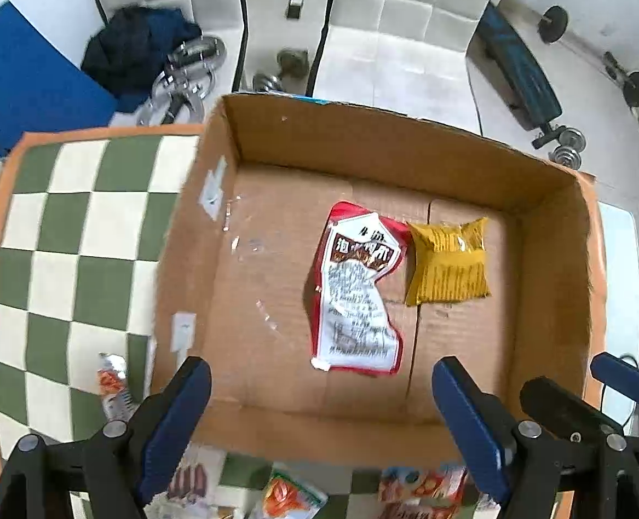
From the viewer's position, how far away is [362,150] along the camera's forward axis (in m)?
0.279

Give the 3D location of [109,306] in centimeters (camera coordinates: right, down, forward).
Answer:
(-21.4, 4.6, 29.2)

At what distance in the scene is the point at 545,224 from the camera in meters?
0.283

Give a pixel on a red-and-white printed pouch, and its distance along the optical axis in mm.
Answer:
[356, 291], 294 mm

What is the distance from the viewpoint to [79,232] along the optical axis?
0.996ft

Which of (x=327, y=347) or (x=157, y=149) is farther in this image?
(x=157, y=149)

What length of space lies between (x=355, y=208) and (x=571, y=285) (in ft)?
0.719

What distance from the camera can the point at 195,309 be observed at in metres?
0.262

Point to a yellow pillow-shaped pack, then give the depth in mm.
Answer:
(449, 264), 291 mm

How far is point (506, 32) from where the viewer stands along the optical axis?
3.693ft

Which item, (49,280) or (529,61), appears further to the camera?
(529,61)

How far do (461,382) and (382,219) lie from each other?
24.0 centimetres

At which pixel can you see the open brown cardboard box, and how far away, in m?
(373, 132), 0.254 m

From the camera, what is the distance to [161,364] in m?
0.200

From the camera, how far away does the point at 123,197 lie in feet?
1.032

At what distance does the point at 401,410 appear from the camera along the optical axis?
29.0 centimetres

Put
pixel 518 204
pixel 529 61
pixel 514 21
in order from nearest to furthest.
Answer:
1. pixel 518 204
2. pixel 529 61
3. pixel 514 21

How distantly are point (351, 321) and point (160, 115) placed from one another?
2.126 feet

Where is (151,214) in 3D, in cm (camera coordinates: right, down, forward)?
(-17.2, -4.7, 31.3)

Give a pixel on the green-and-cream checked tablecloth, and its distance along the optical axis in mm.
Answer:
[61, 247], 299 mm

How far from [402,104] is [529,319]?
0.584m
